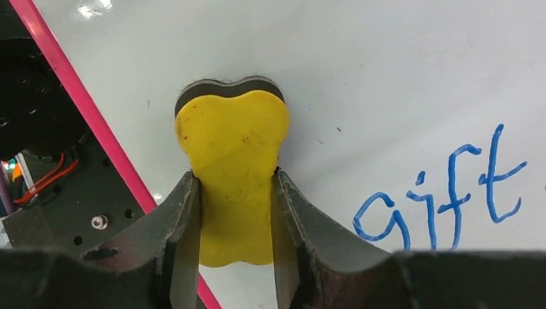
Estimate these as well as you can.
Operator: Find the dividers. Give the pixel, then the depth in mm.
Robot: not in this picture
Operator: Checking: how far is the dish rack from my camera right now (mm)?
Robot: can't see any dish rack
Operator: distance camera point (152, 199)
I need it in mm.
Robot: 153 millimeters
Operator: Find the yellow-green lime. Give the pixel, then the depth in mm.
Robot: yellow-green lime not found
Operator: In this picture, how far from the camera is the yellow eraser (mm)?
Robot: 131 millimeters
